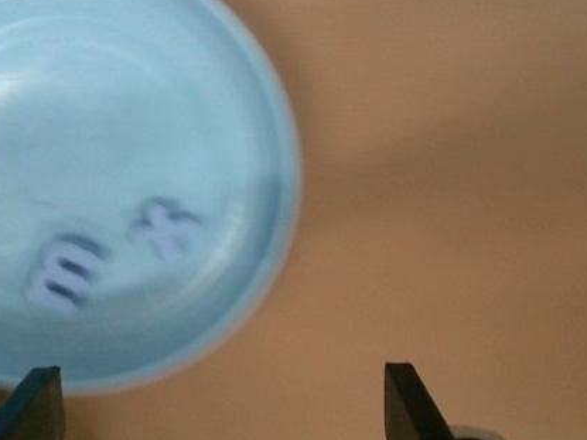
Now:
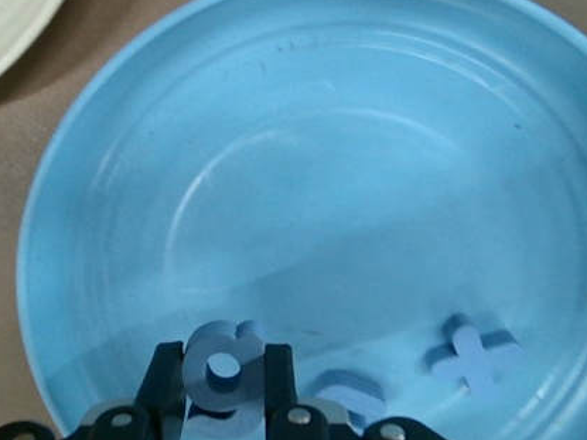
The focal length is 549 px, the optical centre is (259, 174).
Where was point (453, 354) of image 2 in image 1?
[151, 226]
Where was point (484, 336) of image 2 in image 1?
[172, 214]
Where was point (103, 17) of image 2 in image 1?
out of view
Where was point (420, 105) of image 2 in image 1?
[134, 45]
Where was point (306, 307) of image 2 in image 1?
[47, 185]
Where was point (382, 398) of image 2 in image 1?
[100, 256]
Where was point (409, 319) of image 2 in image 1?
[122, 199]
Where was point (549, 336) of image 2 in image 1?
[216, 217]
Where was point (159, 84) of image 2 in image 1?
out of view
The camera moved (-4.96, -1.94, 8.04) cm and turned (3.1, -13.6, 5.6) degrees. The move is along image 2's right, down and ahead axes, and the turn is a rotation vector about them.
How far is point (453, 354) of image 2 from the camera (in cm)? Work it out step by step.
Match in image 1: (151, 226)
Lens distortion: small
Without the rotation = (151, 226) rotated by (-3.1, 13.6, -5.6) degrees = (289, 259)
Disparity in x = 289 - 453 = -164 px
Pixels from centre = 289 - 259 = 30 px
Depth = (focal length · move right - pixels from centre · move ahead) / disparity = (549 · (-4.96) - 30 · 8.04) / (-164) = (-2723.04 - 241.2) / (-164) = -2964.24 / (-164) = 18.1 cm
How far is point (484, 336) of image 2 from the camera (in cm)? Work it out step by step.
Match in image 1: (172, 214)
Lens distortion: small
Without the rotation = (172, 214) rotated by (-3.1, 13.6, -5.6) degrees = (309, 246)
Disparity in x = 309 - 484 = -175 px
Pixels from centre = 309 - 259 = 50 px
Depth = (focal length · move right - pixels from centre · move ahead) / disparity = (549 · (-4.96) - 50 · 8.04) / (-175) = (-2723.04 - 402) / (-175) = -3125.04 / (-175) = 17.9 cm
